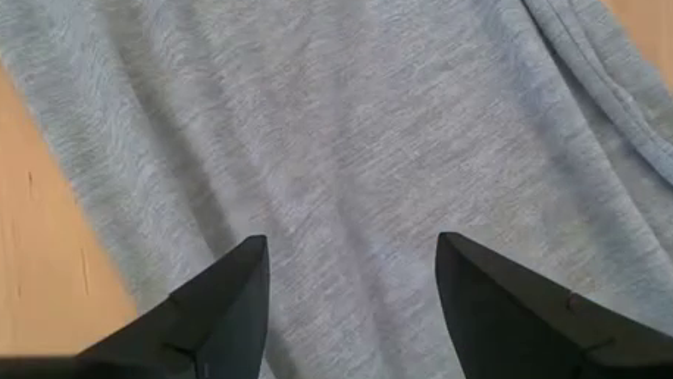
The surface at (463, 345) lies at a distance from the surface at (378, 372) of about 0.099m.
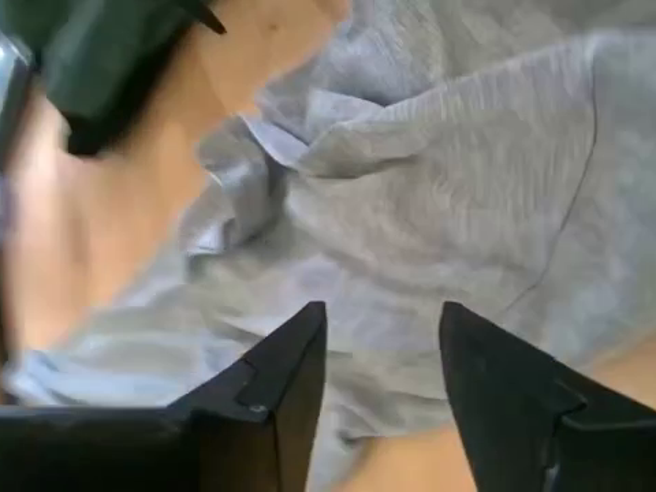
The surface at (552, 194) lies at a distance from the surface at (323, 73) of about 0.135m.
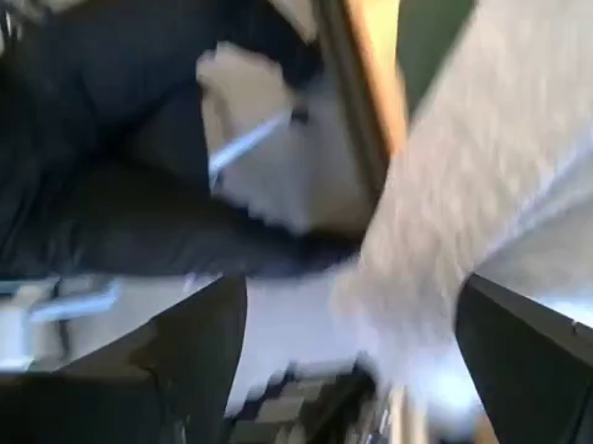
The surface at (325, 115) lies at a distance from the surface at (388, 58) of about 0.847m.
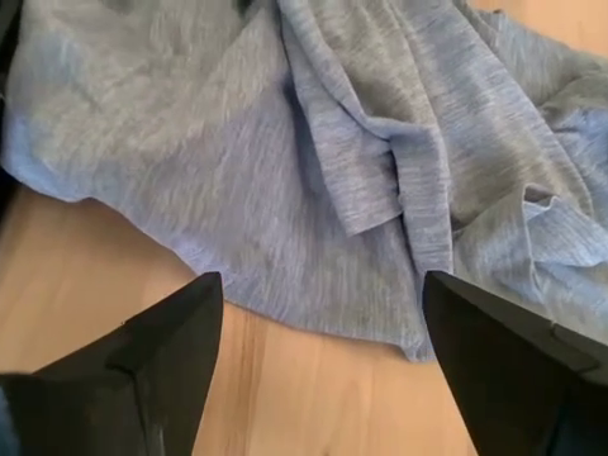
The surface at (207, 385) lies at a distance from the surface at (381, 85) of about 0.138m.
